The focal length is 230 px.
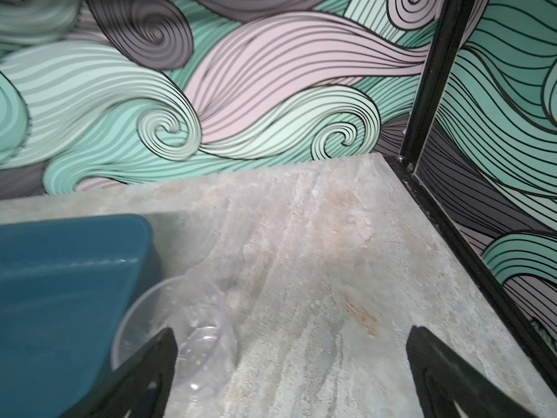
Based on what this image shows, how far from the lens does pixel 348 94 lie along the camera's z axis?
0.427 metres

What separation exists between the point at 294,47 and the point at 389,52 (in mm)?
162

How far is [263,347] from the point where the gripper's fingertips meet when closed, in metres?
0.185

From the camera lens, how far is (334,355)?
24.2 centimetres

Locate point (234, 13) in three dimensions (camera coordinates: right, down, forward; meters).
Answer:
(-0.064, -0.266, 0.342)

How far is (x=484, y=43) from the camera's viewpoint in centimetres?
30.8

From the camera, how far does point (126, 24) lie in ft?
1.158

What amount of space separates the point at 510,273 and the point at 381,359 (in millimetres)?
234

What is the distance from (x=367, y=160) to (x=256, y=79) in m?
0.257

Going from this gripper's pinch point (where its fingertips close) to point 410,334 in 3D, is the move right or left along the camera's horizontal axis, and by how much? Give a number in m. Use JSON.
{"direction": "right", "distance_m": 0.046}

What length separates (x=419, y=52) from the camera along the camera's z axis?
38.6cm

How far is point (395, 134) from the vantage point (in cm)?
48.1

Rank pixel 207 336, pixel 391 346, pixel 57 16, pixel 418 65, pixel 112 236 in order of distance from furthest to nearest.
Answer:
1. pixel 418 65
2. pixel 57 16
3. pixel 112 236
4. pixel 207 336
5. pixel 391 346

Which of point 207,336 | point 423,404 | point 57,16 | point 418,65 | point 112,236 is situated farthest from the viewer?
point 418,65

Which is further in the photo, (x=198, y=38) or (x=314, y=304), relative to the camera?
(x=198, y=38)

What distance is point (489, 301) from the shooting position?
0.850ft

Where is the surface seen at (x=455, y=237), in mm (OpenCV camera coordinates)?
(292, 43, 371)

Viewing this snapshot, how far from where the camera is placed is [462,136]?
0.362 m

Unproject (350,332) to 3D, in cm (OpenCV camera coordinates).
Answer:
(8.0, 12.7, 25.5)

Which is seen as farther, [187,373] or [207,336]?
[207,336]

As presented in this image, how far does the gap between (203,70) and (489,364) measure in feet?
1.692

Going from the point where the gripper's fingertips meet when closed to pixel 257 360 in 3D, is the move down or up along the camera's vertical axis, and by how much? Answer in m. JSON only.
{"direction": "down", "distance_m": 0.098}

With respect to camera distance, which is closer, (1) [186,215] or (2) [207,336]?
(2) [207,336]

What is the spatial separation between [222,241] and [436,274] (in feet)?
0.968

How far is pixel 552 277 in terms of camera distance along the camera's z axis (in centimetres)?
25.5

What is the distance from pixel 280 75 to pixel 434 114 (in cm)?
29.4

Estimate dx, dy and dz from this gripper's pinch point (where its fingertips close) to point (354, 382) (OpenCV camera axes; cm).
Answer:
(6.9, 10.8, 12.9)
